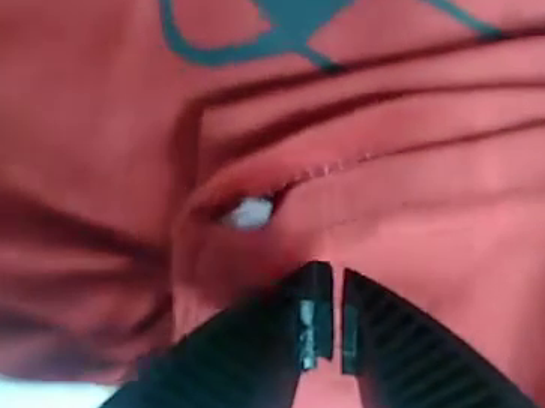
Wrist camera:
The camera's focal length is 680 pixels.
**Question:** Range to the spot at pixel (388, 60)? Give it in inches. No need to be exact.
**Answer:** 5 inches

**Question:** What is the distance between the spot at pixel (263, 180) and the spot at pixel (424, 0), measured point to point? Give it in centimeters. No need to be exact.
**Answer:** 5 centimeters

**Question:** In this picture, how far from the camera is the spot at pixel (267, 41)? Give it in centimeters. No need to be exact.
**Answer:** 13 centimeters

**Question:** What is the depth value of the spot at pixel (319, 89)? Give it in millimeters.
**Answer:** 128 millimeters

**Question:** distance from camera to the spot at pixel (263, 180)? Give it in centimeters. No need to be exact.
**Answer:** 13 centimeters

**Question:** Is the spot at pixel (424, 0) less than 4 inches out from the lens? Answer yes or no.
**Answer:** no

